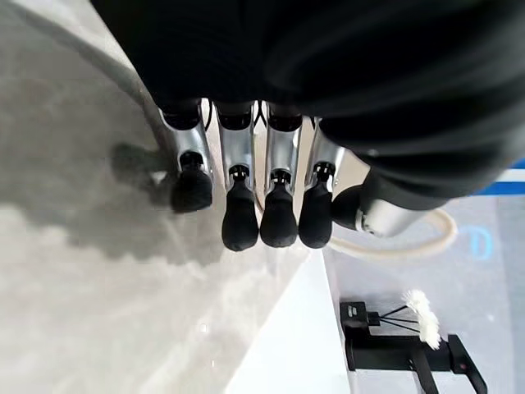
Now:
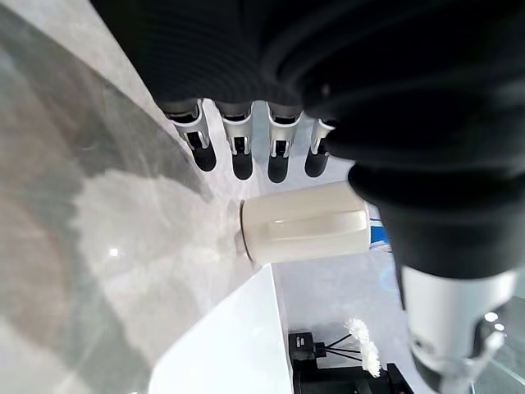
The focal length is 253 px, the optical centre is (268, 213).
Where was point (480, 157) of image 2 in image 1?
on the gripper
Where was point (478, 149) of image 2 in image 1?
on the gripper
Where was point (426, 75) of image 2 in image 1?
on the gripper
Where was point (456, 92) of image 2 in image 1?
on the gripper
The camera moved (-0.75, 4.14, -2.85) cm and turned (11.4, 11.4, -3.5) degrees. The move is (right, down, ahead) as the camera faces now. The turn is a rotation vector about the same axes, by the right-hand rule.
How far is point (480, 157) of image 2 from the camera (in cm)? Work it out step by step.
Match in image 1: it moves with the camera, so can't triangulate
Depth by eye ≈ 5.0 cm
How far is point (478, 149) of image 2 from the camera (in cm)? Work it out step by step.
Match in image 1: it moves with the camera, so can't triangulate
Depth by eye ≈ 4.9 cm
